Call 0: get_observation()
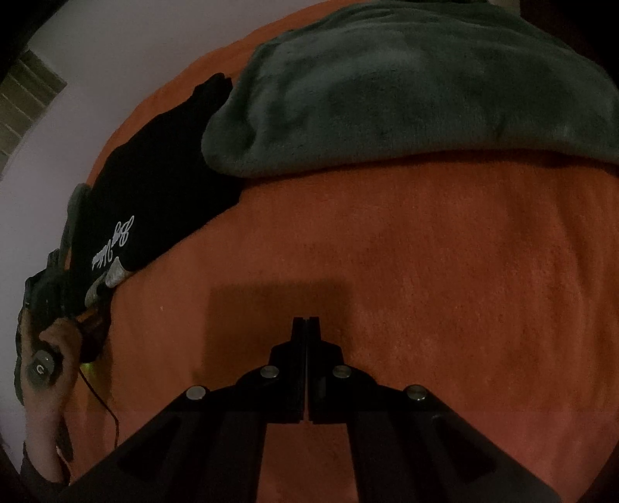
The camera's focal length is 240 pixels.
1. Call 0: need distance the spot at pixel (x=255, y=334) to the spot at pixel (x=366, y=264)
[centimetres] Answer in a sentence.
Going straight from the spot at pixel (x=255, y=334) to the spot at pixel (x=366, y=264) covers 9.6 cm.
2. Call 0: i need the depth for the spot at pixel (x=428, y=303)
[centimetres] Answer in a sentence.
The distance from the camera to the spot at pixel (x=428, y=303) is 13.5 cm.
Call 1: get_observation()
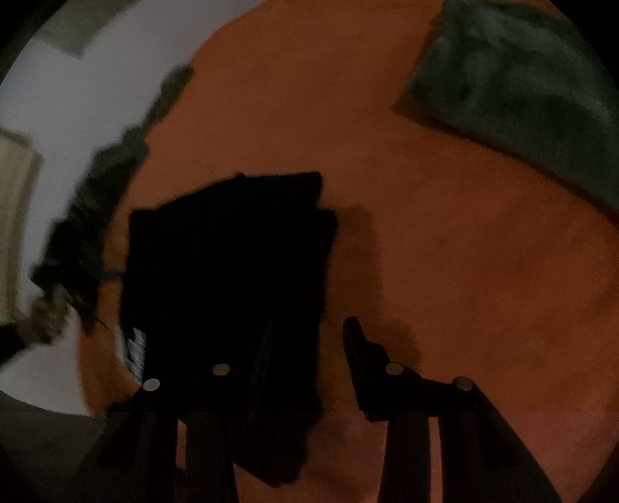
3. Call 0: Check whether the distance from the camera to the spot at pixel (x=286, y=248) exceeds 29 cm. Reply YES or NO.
NO
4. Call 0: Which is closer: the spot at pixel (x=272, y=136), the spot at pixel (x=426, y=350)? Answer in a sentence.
Between the spot at pixel (x=272, y=136) and the spot at pixel (x=426, y=350), the one more in the foreground is the spot at pixel (x=426, y=350).
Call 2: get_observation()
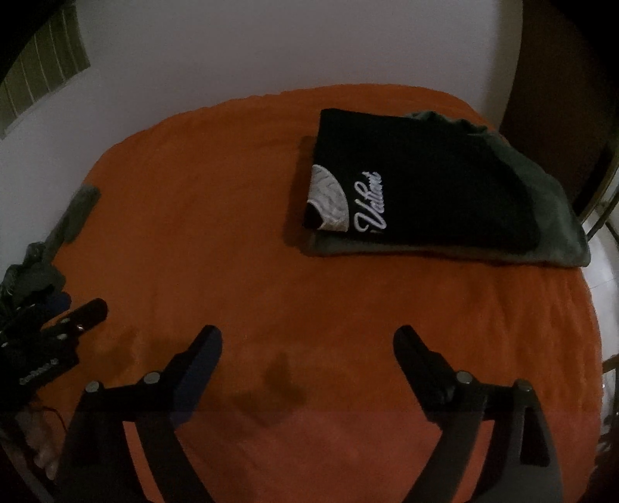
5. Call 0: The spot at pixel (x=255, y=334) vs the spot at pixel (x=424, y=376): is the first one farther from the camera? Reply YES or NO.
YES
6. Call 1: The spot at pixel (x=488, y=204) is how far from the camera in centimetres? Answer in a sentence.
The spot at pixel (x=488, y=204) is at a depth of 13.0 cm.
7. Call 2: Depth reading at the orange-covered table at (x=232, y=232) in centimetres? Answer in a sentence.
The scene depth at the orange-covered table at (x=232, y=232) is 31.4 cm.
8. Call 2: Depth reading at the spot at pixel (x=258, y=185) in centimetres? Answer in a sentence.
The distance from the camera to the spot at pixel (x=258, y=185) comes out to 35.7 cm.
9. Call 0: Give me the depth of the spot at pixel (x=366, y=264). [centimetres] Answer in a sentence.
The distance from the camera to the spot at pixel (x=366, y=264) is 15.6 cm.
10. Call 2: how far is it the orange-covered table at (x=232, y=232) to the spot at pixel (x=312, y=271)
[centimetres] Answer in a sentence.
Taking depth into account, the orange-covered table at (x=232, y=232) and the spot at pixel (x=312, y=271) are 12.6 cm apart.
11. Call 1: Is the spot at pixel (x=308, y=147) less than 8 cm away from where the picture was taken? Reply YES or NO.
NO
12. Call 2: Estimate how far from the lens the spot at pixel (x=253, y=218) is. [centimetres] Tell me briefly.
The spot at pixel (x=253, y=218) sits 32.4 cm from the camera.
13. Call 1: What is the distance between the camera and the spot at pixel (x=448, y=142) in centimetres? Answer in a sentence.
The scene depth at the spot at pixel (x=448, y=142) is 14.8 cm.
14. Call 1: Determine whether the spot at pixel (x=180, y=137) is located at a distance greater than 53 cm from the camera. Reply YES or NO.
NO
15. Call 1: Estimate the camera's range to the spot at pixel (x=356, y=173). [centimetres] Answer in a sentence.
Relative to the camera, the spot at pixel (x=356, y=173) sits at a depth of 18.0 cm.
